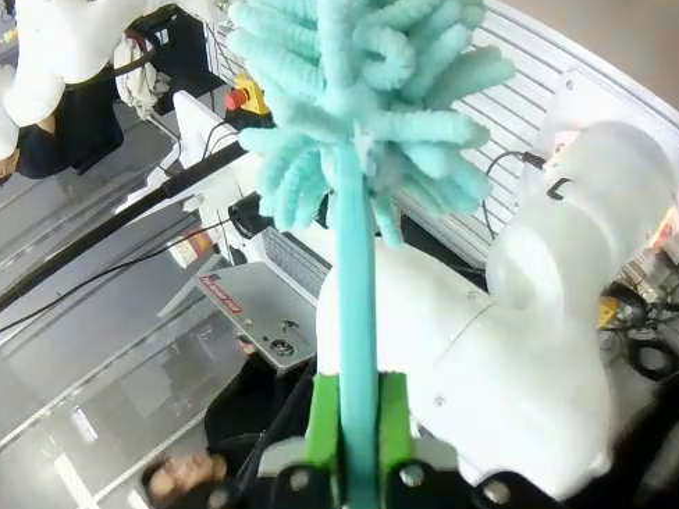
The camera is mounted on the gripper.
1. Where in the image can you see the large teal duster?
(x=358, y=66)
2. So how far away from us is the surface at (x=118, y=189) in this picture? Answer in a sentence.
I'd say 3.738 m.
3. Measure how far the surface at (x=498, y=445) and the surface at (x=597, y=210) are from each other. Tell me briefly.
roughly 0.229 m
